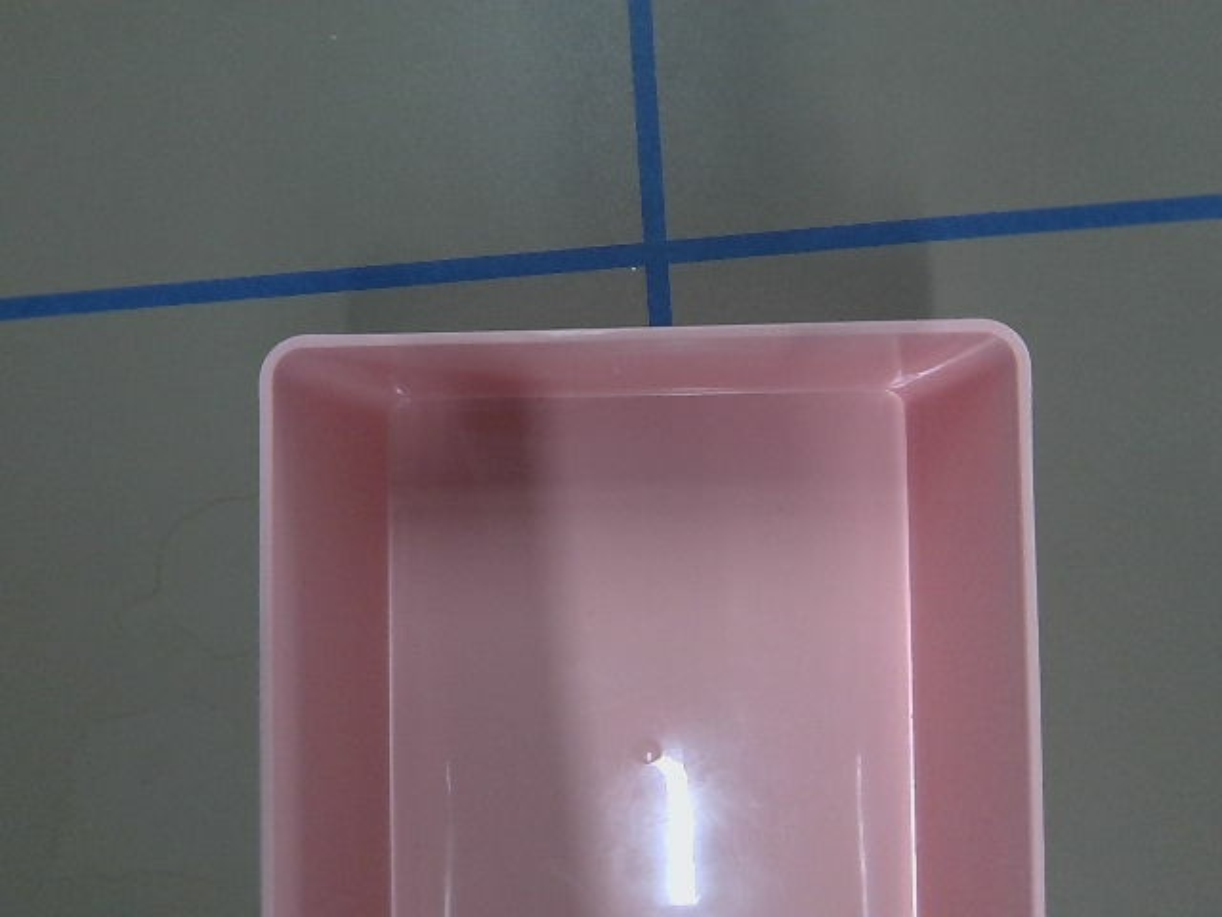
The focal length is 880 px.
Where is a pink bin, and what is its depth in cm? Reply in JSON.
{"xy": [652, 616], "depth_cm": 37.8}
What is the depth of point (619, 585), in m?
0.379
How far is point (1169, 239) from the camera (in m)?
0.374
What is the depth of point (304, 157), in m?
0.396
